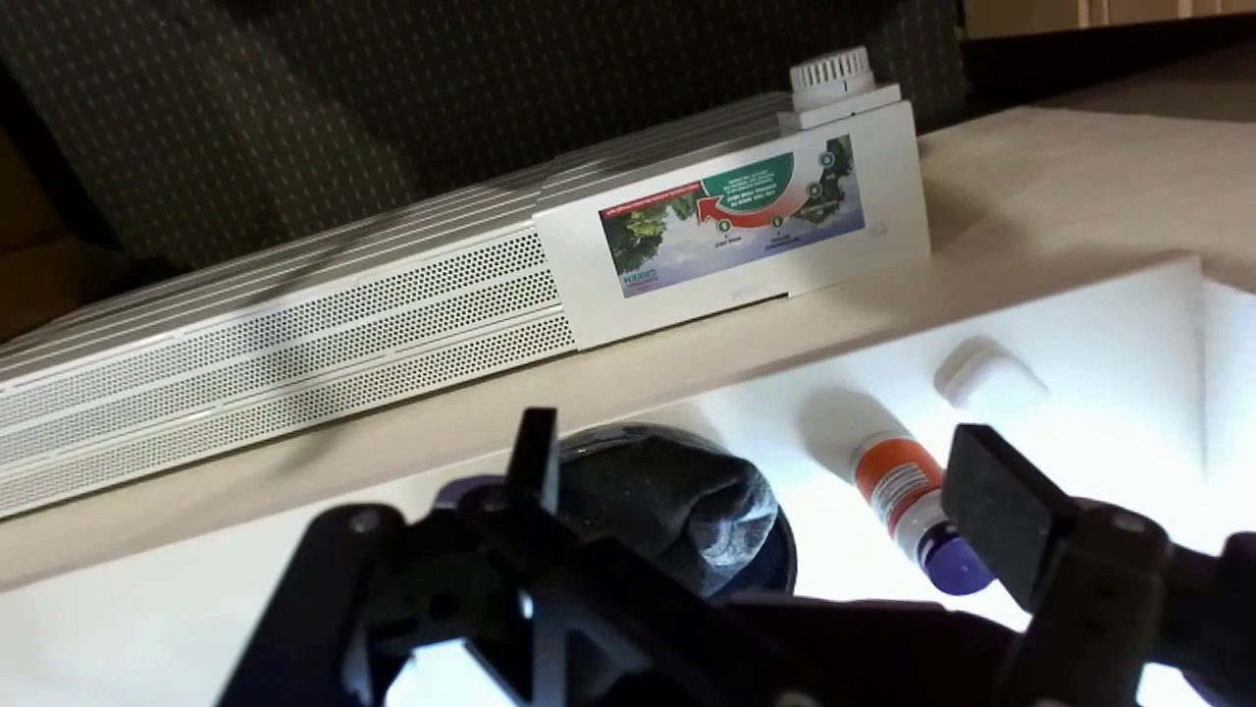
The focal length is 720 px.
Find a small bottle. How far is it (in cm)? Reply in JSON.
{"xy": [896, 477], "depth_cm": 41.3}
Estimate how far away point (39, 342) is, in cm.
79.0
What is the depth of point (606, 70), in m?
1.105
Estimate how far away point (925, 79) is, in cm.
111.6
